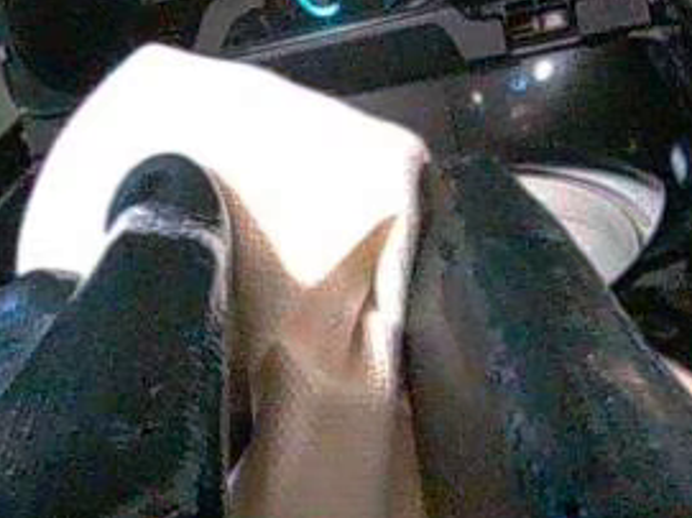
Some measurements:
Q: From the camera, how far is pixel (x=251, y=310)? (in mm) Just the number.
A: 89
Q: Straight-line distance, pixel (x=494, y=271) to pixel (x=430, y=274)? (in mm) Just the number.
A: 9
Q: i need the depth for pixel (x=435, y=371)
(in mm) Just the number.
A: 81
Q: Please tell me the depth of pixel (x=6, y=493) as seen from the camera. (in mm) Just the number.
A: 61
